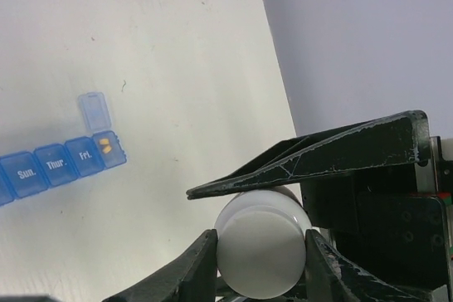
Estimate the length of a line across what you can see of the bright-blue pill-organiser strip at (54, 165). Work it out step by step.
Physical size ~ 3.8 cm
Opposite edges: (48, 145), (61, 184)
Apparent size = sqrt((61 - 48)**2 + (184 - 145)**2) = 41 px
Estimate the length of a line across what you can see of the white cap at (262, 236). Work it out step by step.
Physical size ~ 4.9 cm
Opposite edges: (260, 190), (267, 298)
Apparent size = sqrt((267 - 260)**2 + (298 - 190)**2) = 108 px
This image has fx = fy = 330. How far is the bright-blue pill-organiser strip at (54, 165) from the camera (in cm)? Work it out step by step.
Distance = focal length * physical size / apparent size = 330 * 3.8 / 41 = 30.6 cm
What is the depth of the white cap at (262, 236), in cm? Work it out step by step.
Distance = focal length * physical size / apparent size = 330 * 4.9 / 108 = 15.0 cm
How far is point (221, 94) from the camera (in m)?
0.527
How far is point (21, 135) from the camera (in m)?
0.306
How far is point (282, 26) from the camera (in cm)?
71.7
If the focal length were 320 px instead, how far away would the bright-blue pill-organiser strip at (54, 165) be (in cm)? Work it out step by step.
Distance = focal length * physical size / apparent size = 320 * 3.8 / 41 = 29.7 cm
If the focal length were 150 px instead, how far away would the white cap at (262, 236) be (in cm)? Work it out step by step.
Distance = focal length * physical size / apparent size = 150 * 4.9 / 108 = 6.8 cm
